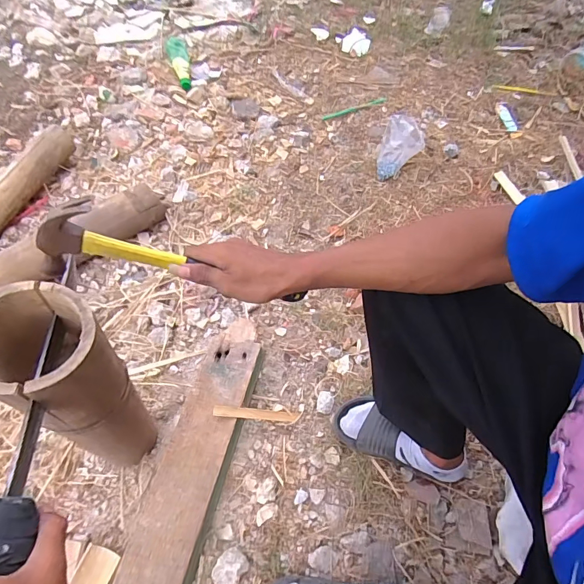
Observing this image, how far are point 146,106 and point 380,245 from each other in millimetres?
1215

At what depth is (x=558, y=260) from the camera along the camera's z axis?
0.929 ft

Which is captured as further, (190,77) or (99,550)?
(190,77)

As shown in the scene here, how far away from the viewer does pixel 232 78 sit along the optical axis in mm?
1420

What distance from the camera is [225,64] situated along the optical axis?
1.452 metres

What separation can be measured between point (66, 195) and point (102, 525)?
857 millimetres

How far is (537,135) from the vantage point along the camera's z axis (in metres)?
1.155

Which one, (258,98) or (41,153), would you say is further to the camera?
(258,98)

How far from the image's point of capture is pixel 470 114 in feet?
4.021

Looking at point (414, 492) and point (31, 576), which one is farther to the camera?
point (414, 492)

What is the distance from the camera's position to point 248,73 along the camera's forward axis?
142.9cm

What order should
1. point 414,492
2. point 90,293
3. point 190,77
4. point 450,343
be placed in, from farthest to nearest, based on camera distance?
point 190,77
point 90,293
point 414,492
point 450,343

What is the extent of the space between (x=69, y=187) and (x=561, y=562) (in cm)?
132.3

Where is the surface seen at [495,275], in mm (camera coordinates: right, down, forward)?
(201, -16, 364)

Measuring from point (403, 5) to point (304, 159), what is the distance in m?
1.009

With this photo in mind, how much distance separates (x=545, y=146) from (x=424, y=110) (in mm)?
391

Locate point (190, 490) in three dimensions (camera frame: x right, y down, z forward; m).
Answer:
(-0.171, 0.348, 0.720)

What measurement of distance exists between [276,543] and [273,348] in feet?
1.216

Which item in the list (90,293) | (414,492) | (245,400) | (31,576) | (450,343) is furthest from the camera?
(90,293)

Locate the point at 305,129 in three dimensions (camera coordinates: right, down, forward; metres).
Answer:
(0.051, -0.506, 1.249)

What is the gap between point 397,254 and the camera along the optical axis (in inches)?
15.04

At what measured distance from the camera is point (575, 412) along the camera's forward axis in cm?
31.6

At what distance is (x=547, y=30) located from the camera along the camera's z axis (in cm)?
149.1
